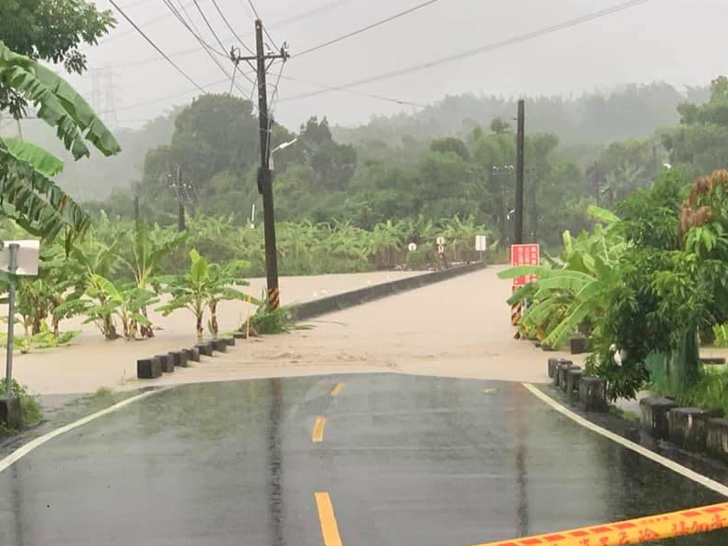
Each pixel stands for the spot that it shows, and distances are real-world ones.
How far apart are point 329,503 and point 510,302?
19003mm

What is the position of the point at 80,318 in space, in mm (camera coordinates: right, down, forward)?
(-11044, 1780, 47739)

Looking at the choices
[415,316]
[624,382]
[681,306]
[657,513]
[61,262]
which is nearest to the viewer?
[657,513]

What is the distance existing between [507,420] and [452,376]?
7427 mm

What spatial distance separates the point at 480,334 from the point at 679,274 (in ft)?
73.3

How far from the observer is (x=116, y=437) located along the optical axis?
1501cm

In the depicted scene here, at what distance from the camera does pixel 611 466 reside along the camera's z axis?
1210 centimetres

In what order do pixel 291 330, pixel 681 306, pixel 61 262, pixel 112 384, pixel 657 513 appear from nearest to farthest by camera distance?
pixel 657 513 < pixel 681 306 < pixel 112 384 < pixel 61 262 < pixel 291 330

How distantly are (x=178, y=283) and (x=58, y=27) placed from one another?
33.9 ft

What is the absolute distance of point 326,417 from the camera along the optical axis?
1672cm

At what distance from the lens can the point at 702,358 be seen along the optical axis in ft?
77.9

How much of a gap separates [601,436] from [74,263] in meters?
19.6

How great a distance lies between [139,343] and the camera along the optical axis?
108 feet

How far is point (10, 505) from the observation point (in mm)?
10458

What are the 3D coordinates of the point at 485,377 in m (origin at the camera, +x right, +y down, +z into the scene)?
(2.34, 2.02, 23.65)

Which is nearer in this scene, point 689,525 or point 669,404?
point 689,525

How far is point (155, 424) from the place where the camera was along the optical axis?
53.5ft

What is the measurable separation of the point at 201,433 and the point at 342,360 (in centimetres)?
1353

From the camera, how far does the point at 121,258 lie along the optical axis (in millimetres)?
33756

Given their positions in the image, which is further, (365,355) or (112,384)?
(365,355)

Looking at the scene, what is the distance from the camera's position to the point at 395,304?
53446 millimetres

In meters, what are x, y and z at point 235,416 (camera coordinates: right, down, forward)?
(-1.79, 2.00, 17.06)

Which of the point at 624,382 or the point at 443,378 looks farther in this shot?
the point at 443,378
